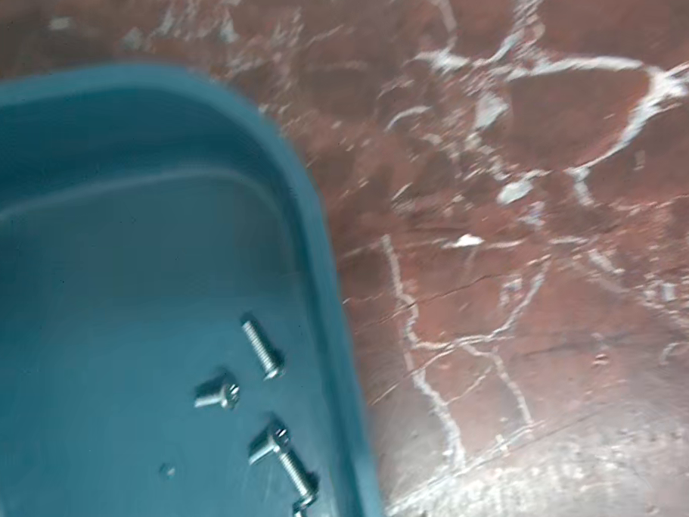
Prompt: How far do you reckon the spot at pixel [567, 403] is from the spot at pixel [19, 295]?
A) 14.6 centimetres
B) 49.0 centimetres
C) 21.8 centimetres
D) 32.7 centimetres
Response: C

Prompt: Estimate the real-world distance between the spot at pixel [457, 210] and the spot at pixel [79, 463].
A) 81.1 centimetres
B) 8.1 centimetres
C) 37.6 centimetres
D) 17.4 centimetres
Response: D

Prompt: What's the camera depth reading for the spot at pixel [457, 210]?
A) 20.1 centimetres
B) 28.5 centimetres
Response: A

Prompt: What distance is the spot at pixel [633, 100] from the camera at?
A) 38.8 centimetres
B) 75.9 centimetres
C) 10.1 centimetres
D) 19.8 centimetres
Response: D

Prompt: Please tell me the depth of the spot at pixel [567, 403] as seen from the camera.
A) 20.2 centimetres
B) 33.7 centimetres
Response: A

